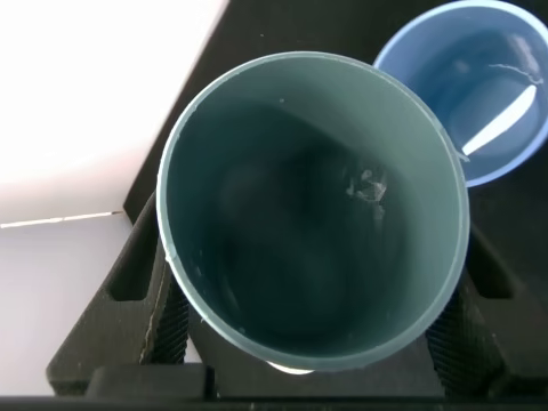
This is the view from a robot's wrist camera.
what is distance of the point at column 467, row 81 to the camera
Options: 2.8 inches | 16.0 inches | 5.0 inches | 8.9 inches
8.9 inches
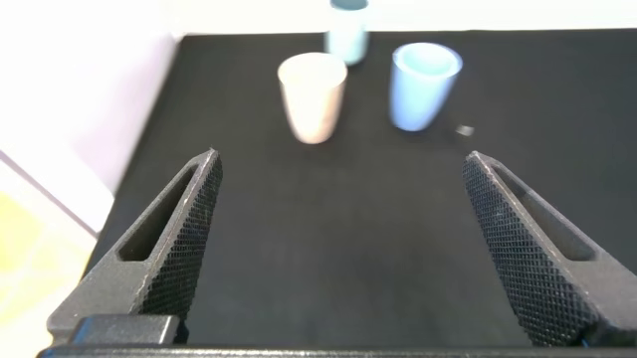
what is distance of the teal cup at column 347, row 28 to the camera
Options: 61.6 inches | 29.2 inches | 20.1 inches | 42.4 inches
20.1 inches
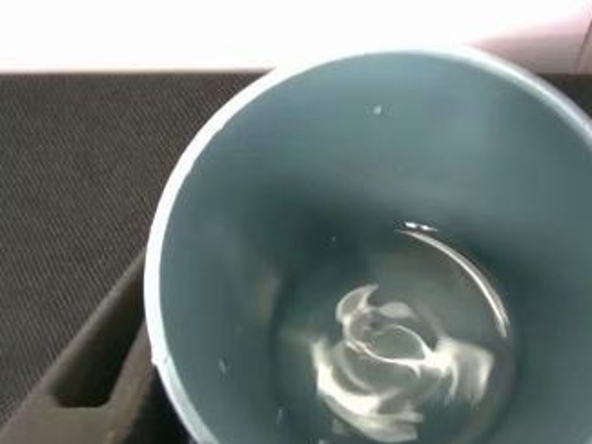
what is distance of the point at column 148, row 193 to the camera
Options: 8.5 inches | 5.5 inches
8.5 inches
